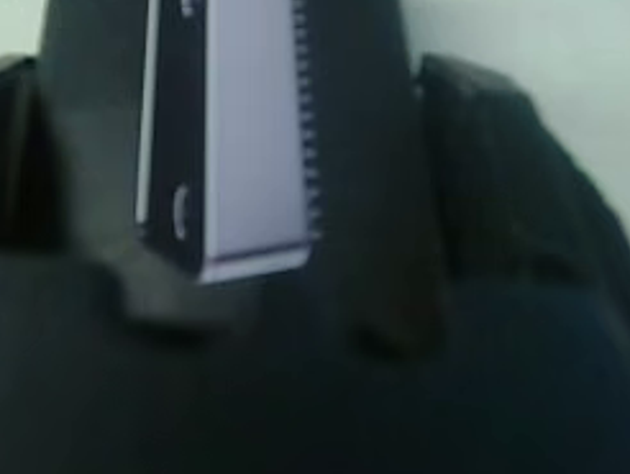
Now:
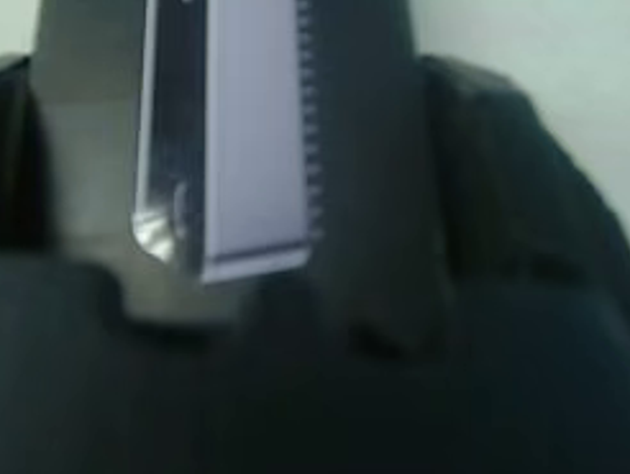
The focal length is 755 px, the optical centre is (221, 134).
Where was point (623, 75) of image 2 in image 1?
[622, 49]
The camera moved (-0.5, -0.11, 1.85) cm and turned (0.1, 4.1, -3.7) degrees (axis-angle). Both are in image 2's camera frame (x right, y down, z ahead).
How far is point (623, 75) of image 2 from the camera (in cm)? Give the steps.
In image 1: (622, 49)
Lens distortion: small
With the camera's turn undone = (622, 49) rotated by (-0.1, -4.1, 3.7) degrees = (560, 77)
Disparity in x = 560 - 623 = -63 px
Pixels from centre = 560 - 221 = 339 px
Depth = (focal length * move right - pixels from centre * move ahead) / disparity = (755 * (-0.5) - 339 * 1.85) / (-63) = (-377.5 - 627.15) / (-63) = -1004.65 / (-63) = 15.9 cm
